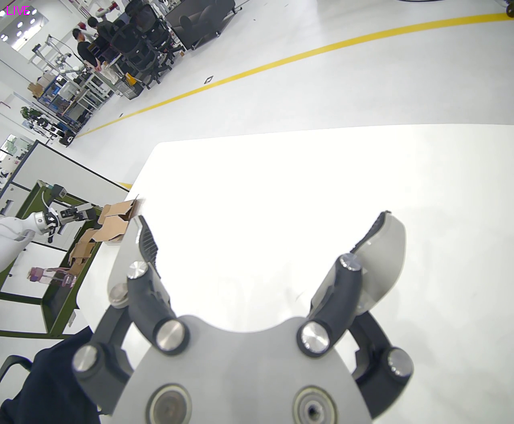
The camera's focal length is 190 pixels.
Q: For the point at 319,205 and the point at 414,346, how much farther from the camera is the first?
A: 13 centimeters.
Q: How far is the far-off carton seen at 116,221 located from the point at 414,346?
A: 72 centimeters.
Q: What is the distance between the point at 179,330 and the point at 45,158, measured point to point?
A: 191 centimeters.
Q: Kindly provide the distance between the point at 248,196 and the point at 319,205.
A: 15 centimeters.
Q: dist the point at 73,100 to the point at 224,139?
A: 574 centimeters.
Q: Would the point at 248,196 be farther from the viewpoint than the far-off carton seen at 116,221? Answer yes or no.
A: No.
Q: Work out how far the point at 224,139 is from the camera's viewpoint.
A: 52 centimeters.
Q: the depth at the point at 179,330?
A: 6 centimeters.
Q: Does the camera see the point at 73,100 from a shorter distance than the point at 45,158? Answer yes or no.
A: No.
